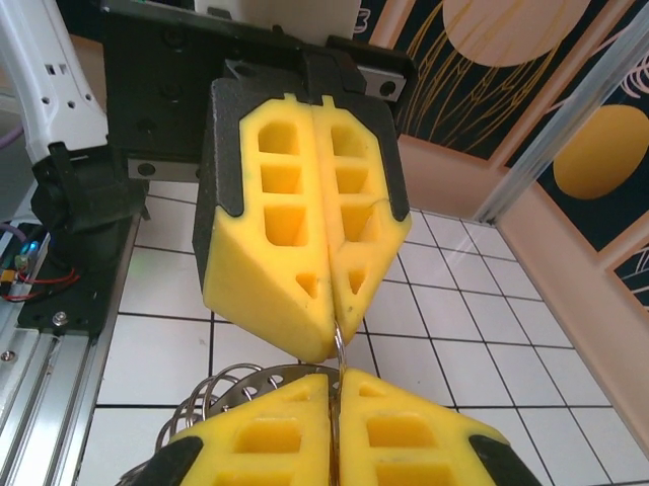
[request] Find the depth of the spot at pixel x=102, y=301. I need it in millimeters. A rough figure will do.
[reply] 411 mm.
[request] I'd like to know which is nearer the camera: the spot at pixel x=93, y=222 or the spot at pixel x=220, y=350.
[reply] The spot at pixel x=93, y=222.
[request] What depth would a depth sensor at the camera report for the spot at pixel x=415, y=43 (millimeters)? A rough figure will do.
[reply] 648 mm.
